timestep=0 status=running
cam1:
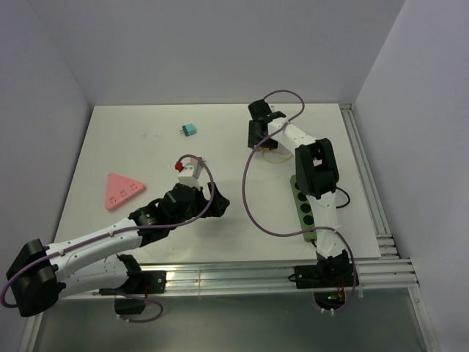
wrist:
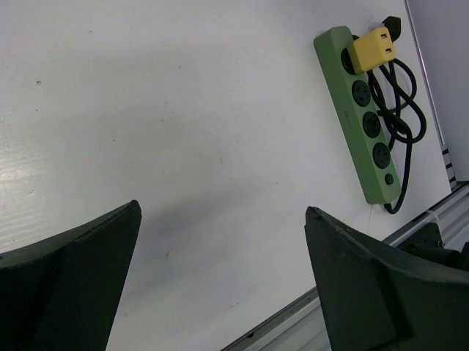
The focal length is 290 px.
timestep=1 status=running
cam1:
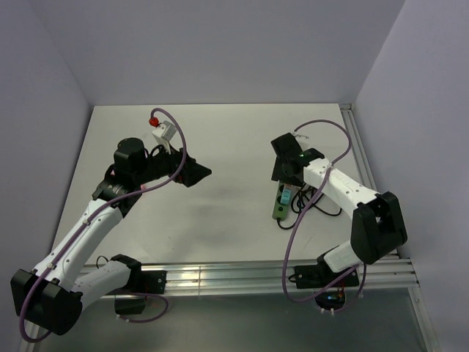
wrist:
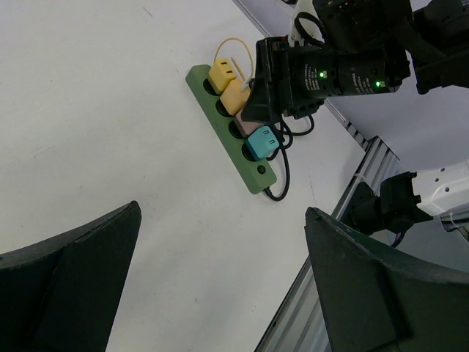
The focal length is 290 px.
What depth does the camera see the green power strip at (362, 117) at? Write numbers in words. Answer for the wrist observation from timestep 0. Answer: Thirty-eight centimetres.
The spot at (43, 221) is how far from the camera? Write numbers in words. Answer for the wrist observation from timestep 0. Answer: Twenty-two centimetres.
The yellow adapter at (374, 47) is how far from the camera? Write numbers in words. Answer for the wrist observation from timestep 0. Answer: Thirty-four centimetres.
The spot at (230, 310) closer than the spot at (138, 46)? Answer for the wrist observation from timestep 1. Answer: Yep.
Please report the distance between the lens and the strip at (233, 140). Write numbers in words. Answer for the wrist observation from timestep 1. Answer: Forty-nine centimetres.
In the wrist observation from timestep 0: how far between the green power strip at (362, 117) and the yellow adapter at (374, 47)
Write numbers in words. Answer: Nine centimetres.
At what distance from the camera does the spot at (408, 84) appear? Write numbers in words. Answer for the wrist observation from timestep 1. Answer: Sixty-five centimetres.
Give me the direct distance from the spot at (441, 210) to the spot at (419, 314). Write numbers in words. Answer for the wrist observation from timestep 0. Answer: Fifty-seven centimetres.
